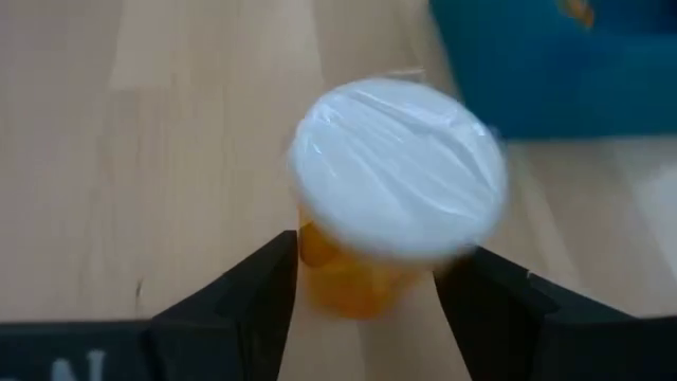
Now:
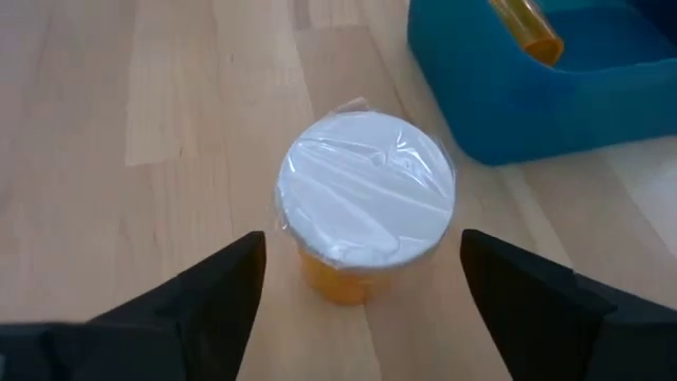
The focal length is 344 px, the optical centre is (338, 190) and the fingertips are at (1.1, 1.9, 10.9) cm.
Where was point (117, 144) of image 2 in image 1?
[105, 64]
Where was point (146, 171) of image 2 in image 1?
[134, 98]
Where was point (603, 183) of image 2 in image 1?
[608, 175]
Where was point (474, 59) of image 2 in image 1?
[503, 17]
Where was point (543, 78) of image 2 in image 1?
[579, 40]
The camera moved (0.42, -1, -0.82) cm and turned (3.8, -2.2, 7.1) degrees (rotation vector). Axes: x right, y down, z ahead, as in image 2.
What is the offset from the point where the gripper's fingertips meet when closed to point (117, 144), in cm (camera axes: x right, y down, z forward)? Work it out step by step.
Match in image 1: (105, 64)
Lens distortion: small
With the camera's turn undone = (105, 64) rotated by (-3.8, 2.2, -7.1) degrees = (116, 119)
Parallax in y = 119 − 144 = -25 px
Pixels from centre = 119 − 190 = -71 px
Depth = (focal length × move down − pixels from centre × move ahead) ÷ parallax = (344 × (-1) − (-71) × (-0.82)) ÷ (-25) = (-344 − 58.22) ÷ (-25) = -402.22 ÷ (-25) = 16.1 cm
Right of the camera = (x − centre x) × depth ÷ focal length = (117 − 338) × 16.1 ÷ 344 = -10.3 cm
Down from the camera = (y − centre y) × depth ÷ focal length = (144 − 190) × 16.1 ÷ 344 = -2.2 cm
From the fingertips = (right, down, depth) − fingertips = (-10.3, -2.2, 16.1) − (1.1, 1.9, 10.9) = (-11.4, -4.1, 5.2) cm
If I closed now, would that point be between the fingertips? no
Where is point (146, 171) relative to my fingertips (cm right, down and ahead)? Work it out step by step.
Match in image 1: (134, 98)
Lens distortion: small
With the camera's turn undone = (134, 98) rotated by (-3.8, 2.2, -7.1) degrees = (146, 148)
Parallax in y = 148 − 171 = -23 px
Pixels from centre = 148 − 190 = -42 px
Depth = (focal length × move down − pixels from centre × move ahead) ÷ parallax = (344 × (-1) − (-42) × (-0.82)) ÷ (-23) = (-344 − 34.44) ÷ (-23) = -378.44 ÷ (-23) = 16.5 cm
Right of the camera = (x − centre x) × depth ÷ focal length = (146 − 338) × 16.5 ÷ 344 = -9.2 cm
Down from the camera = (y − centre y) × depth ÷ focal length = (171 − 190) × 16.5 ÷ 344 = -0.9 cm
From the fingertips = (right, down, depth) − fingertips = (-9.2, -0.9, 16.5) − (1.1, 1.9, 10.9) = (-10.3, -2.8, 5.6) cm
If I closed now, would that point be between the fingertips? no
